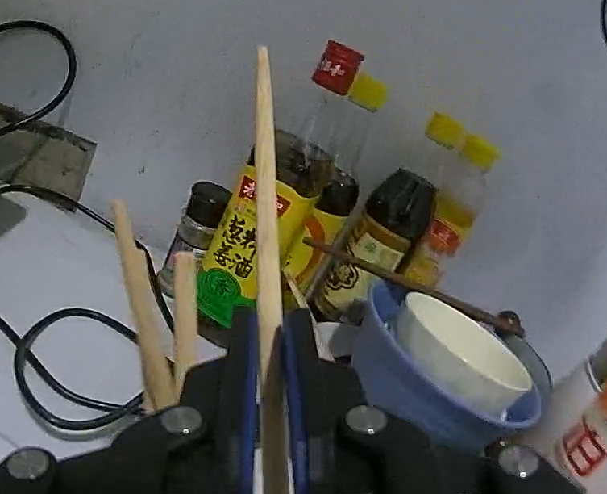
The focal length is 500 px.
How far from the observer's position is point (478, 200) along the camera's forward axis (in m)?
0.462

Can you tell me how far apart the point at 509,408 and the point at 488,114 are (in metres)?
0.286

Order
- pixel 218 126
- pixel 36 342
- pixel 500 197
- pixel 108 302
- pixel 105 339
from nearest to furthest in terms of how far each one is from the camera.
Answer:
1. pixel 36 342
2. pixel 105 339
3. pixel 108 302
4. pixel 218 126
5. pixel 500 197

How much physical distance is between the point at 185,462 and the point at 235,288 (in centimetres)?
31.4

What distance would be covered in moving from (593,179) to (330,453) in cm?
54.5

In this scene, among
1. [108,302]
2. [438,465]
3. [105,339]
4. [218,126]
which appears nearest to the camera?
[438,465]

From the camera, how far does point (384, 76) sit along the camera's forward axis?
446mm

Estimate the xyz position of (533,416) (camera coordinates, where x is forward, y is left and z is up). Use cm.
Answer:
(31.6, -16.7, -12.5)

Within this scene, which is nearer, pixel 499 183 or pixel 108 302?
pixel 108 302

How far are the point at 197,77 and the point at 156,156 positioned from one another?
0.091 meters

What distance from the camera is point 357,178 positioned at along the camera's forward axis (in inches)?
17.52

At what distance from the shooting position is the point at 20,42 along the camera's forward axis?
408 mm

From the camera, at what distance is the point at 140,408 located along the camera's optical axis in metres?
0.306

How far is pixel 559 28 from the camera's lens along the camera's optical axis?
1.401 feet

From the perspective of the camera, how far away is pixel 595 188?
0.504m

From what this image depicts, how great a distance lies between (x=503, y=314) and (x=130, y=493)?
47.4 cm

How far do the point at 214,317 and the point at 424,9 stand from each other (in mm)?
340

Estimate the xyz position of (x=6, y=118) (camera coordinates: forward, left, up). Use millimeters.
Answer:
(430, 304, 127)

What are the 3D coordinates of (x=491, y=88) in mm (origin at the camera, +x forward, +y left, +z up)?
(454, -192, 154)

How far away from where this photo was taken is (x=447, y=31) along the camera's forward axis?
1.405ft

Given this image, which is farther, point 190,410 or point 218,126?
point 218,126

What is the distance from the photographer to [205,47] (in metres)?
0.428

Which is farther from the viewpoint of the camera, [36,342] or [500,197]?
[500,197]
